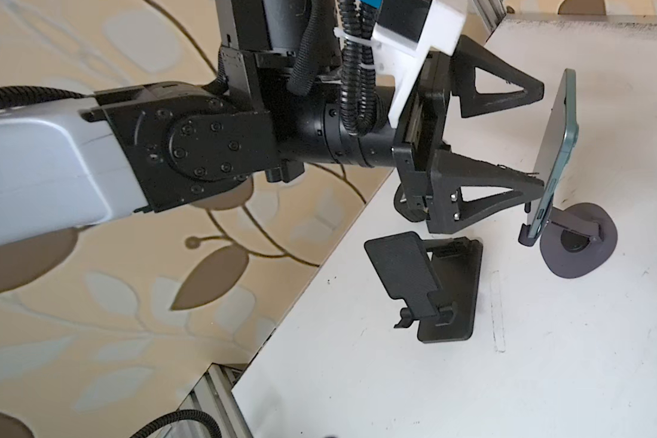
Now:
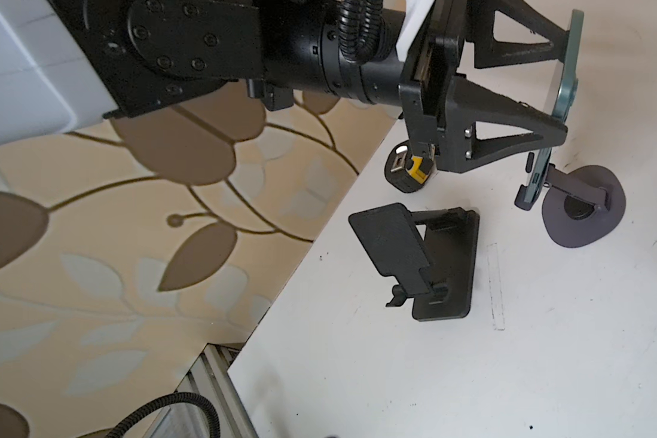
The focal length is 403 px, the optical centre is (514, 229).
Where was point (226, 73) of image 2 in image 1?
moved
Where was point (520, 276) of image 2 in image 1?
[520, 302]
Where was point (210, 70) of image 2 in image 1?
moved
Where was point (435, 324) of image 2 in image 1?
[439, 345]
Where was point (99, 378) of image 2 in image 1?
[106, 394]
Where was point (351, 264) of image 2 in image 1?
[358, 288]
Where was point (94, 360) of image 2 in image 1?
[104, 376]
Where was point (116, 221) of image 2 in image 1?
[139, 241]
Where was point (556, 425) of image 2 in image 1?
out of view
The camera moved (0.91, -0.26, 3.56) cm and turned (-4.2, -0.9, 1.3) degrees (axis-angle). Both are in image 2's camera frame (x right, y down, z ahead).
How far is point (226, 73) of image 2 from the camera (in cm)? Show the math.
Match in image 1: it moved, so can't triangulate
Estimated depth ≈ 21.9 cm
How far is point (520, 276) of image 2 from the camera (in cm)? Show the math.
Match in image 1: (520, 302)
Lens distortion: small
With the camera's turn undone = (520, 302) rotated by (4.2, 0.9, -1.3) degrees = (528, 272)
Shift in x = 528 - 520 = 8 px, too small to triangulate
Estimated depth ≈ 39.9 cm
